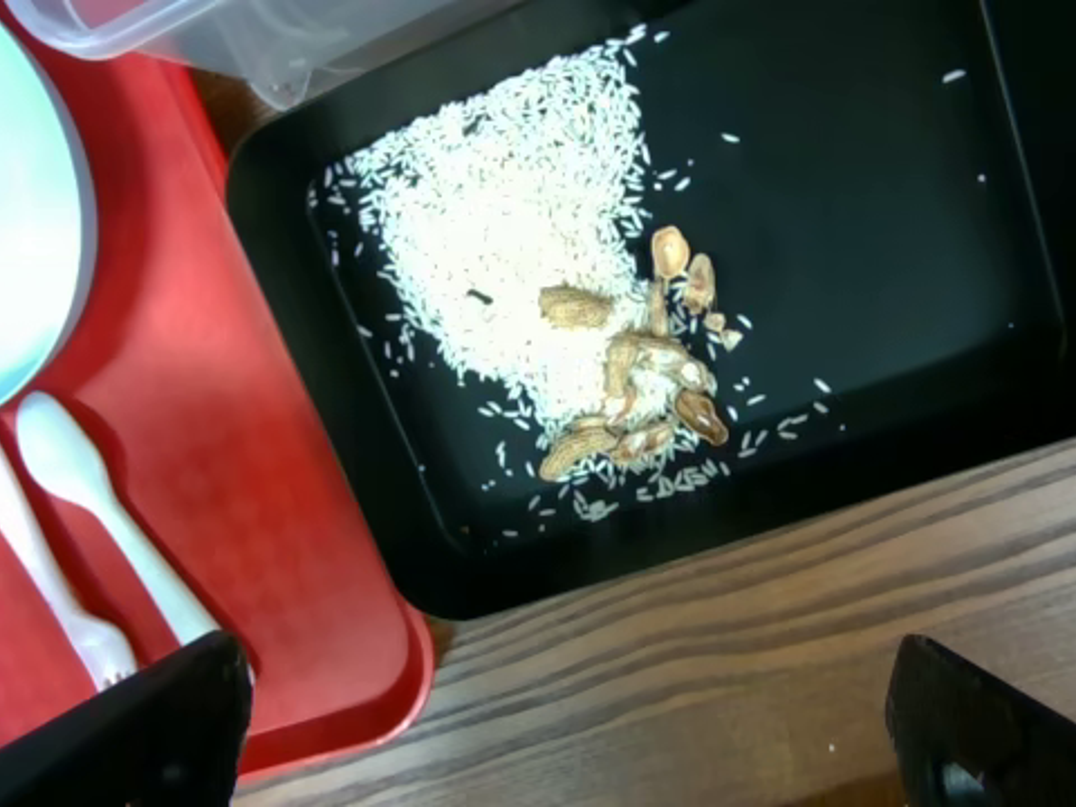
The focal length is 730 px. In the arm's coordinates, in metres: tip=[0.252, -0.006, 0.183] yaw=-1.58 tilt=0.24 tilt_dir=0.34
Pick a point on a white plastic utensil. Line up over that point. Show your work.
White plastic utensil: pixel (63, 462)
Where the gripper would land: (610, 397)
Error right in the image ≈ -0.231 m
Error up in the image ≈ -0.033 m
Image right, in the arm's axes = (cos(yaw), sin(yaw)) = (cos(-1.58), sin(-1.58)) = (-0.009, -1.000)
Image up, in the arm's axes = (-sin(yaw), cos(yaw)) = (1.000, -0.009)
Move = error right × image right + error up × image up = -0.231 × (-0.009, -1.000) + (-0.033) × (1.000, -0.009) = (-0.031, 0.231) m
New position = tip + move = (0.252, -0.006) + (-0.031, 0.231) = (0.221, 0.225) m
Distance to move = √((-0.031)² + 0.231²) = 0.233 m
Lined up before moving (within 0.02 m)? 0.233 ≥ 0.02, so no
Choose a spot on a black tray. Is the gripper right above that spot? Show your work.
Black tray: pixel (944, 290)
Where the gripper would land: (610, 397)
Error right in the image ≈ 0.119 m
Error up in the image ≈ 0.041 m
Image right, in the arm's axes = (cos(yaw), sin(yaw)) = (cos(-1.58), sin(-1.58)) = (-0.009, -1.000)
Image up, in the arm's axes = (-sin(yaw), cos(yaw)) = (1.000, -0.009)
Move = error right × image right + error up × image up = 0.119 × (-0.009, -1.000) + 0.041 × (1.000, -0.009) = (0.040, -0.119) m
New position = tip + move = (0.252, -0.006) + (0.040, -0.119) = (0.292, -0.125) m
Distance to move = √(0.040² + (-0.119)²) = 0.126 m
Lined up (within 0.02 m)? 0.126 ≥ 0.02, so no
